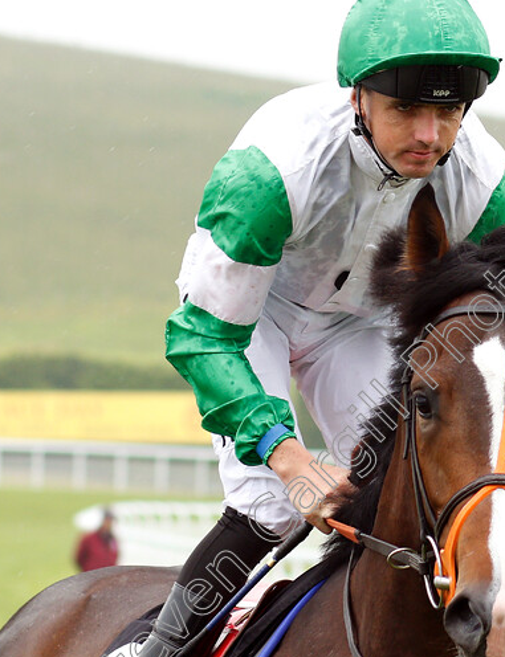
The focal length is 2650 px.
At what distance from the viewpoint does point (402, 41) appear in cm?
559

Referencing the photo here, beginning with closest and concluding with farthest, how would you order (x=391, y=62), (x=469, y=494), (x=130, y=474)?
1. (x=469, y=494)
2. (x=391, y=62)
3. (x=130, y=474)

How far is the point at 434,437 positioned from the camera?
4.83 metres

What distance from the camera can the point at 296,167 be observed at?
6.09m

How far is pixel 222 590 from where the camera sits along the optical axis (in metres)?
6.46

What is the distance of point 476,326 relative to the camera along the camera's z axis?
489 centimetres

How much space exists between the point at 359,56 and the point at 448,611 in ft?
5.62

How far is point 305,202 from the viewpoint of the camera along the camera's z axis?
6.16 metres

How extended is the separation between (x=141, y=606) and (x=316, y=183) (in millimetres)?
2175

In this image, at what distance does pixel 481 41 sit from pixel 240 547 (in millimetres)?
1452

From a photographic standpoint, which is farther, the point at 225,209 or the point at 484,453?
the point at 225,209

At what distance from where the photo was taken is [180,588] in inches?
257

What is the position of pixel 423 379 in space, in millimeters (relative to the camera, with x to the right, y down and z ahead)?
(316, 94, 4888)

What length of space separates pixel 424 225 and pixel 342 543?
1.01 m

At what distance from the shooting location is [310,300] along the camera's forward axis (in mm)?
6826

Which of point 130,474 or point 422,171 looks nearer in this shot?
point 422,171

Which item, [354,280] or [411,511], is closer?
[411,511]

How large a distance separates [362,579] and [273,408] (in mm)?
523

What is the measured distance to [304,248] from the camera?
6.50m

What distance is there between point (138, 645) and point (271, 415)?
128 cm

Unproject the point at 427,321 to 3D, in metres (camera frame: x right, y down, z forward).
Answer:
(0.35, -0.01, 5.23)

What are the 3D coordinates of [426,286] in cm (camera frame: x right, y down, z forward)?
(34, -8, 523)

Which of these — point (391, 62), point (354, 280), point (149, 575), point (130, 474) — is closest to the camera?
point (391, 62)
